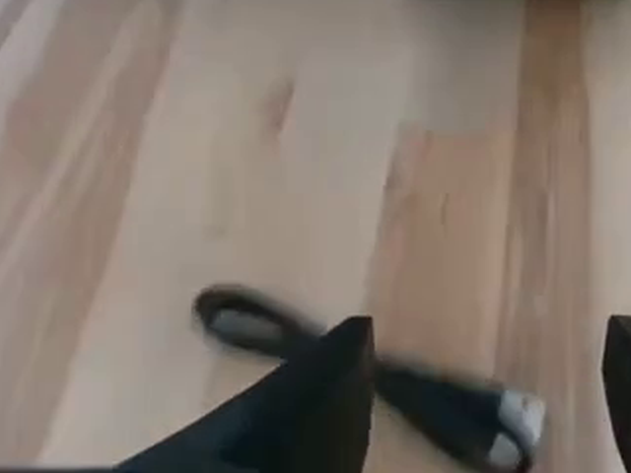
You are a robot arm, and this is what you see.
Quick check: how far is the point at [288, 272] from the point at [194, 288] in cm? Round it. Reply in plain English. The estimated distance from the point at [194, 288] to the point at [288, 272] is 3 cm.
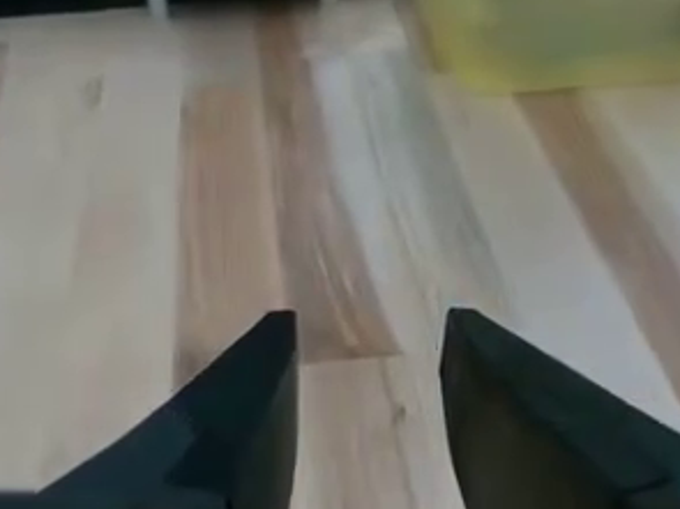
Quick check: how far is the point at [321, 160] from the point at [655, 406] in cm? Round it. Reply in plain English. The estimated distance from the point at [655, 406] to the point at [321, 160] is 18 cm.
